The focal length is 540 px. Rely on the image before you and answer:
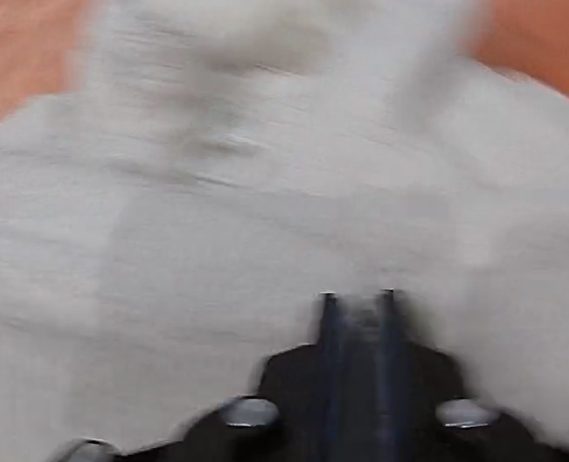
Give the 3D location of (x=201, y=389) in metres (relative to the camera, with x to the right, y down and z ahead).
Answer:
(-0.021, 0.038, 0.124)

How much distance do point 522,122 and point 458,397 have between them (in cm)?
11.9

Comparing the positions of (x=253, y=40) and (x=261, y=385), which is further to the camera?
(x=253, y=40)

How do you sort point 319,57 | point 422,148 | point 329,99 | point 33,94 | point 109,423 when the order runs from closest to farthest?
point 109,423, point 422,148, point 329,99, point 319,57, point 33,94

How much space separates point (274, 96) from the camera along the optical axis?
211 mm

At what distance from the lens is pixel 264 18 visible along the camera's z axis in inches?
9.22

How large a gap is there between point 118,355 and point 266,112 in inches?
4.50

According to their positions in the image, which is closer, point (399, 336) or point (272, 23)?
point (399, 336)

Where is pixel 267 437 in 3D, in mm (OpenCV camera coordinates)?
(-4, 33, 80)

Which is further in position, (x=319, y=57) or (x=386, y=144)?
(x=319, y=57)

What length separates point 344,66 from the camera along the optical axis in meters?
0.205

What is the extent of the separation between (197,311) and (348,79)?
0.111 metres

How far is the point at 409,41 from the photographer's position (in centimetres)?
19.9

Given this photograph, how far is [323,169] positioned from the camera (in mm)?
180

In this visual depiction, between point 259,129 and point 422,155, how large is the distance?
0.212ft

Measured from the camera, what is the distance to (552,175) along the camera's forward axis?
154 millimetres

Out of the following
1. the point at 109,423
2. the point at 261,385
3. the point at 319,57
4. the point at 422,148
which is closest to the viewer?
the point at 261,385

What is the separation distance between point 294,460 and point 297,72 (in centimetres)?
17.9

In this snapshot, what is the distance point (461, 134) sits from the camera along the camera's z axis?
0.574ft

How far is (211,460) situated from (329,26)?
8.06 inches

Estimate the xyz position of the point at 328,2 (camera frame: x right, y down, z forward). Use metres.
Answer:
(0.019, -0.107, 0.235)

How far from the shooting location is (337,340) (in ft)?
0.345

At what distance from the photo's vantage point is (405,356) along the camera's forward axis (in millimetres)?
98
